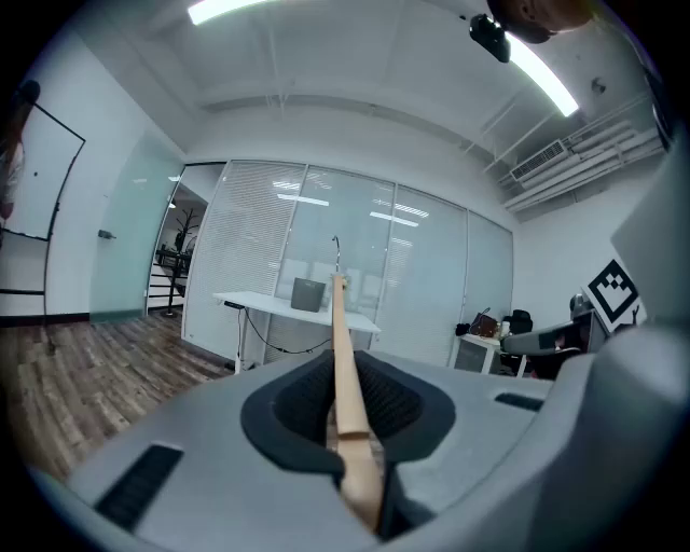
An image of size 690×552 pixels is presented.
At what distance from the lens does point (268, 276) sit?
1.603 metres

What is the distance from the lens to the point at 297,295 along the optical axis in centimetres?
120.3

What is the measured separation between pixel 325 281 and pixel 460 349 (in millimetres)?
1950

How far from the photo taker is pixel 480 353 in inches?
70.04

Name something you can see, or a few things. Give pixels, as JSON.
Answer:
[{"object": "hanger", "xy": [343, 367]}]

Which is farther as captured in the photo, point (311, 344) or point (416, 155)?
point (416, 155)

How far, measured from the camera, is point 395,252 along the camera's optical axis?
1.772 metres

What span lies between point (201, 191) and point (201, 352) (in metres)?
2.080

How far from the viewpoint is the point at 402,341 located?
1687 millimetres

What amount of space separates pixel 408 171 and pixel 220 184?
2456 millimetres

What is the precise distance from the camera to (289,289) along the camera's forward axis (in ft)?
5.279

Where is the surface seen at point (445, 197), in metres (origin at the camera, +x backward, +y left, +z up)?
(-1.916, -1.384, 1.032)

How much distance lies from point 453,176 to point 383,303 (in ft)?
7.217

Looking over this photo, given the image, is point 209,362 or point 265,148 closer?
point 209,362

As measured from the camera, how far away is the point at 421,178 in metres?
1.913

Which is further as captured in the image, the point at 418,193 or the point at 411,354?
the point at 418,193

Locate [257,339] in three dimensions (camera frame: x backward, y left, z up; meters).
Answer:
(-1.505, 0.910, -0.689)

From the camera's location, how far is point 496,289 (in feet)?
6.256
